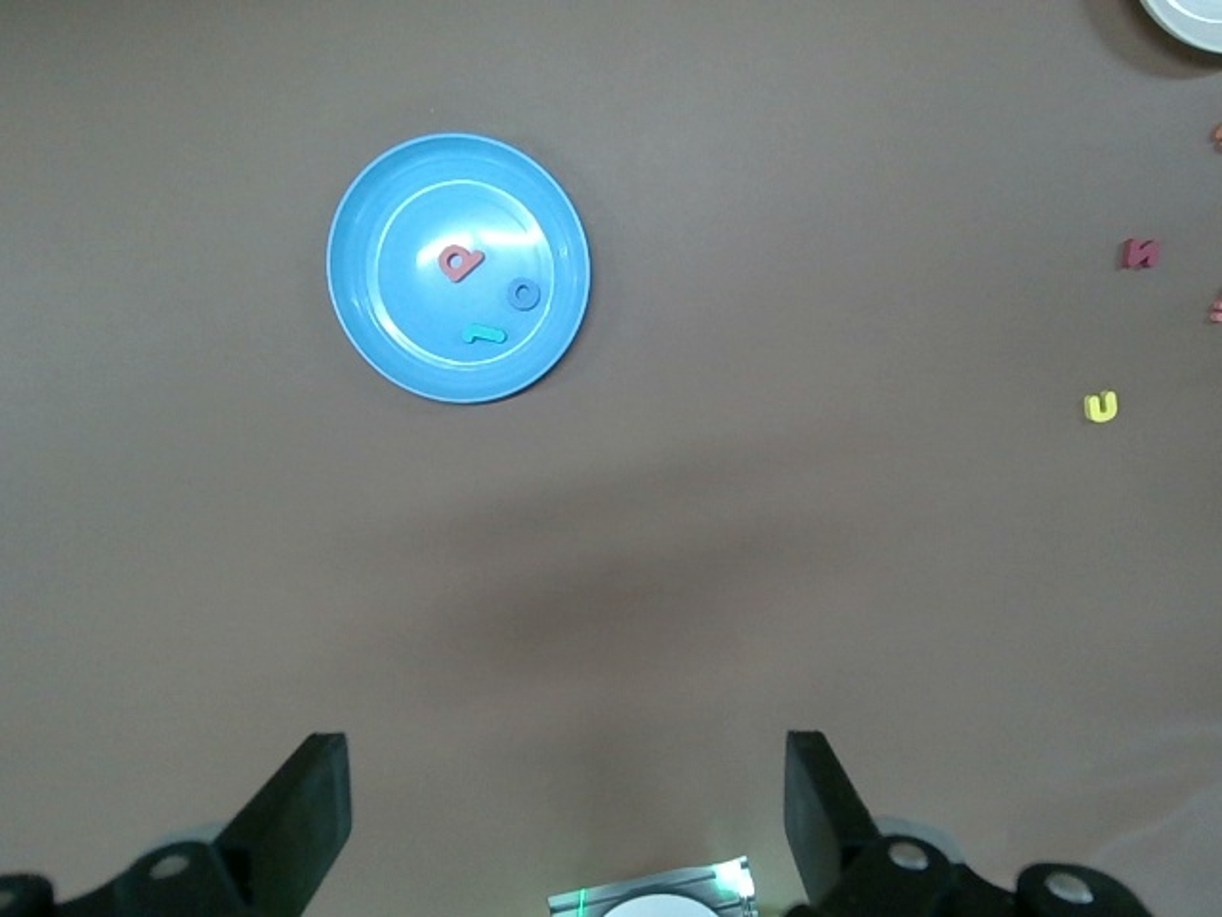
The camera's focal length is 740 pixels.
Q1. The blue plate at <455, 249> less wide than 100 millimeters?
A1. no

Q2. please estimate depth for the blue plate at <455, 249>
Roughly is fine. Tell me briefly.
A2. From the lens, the blue plate at <455, 249> is about 57 centimeters away.

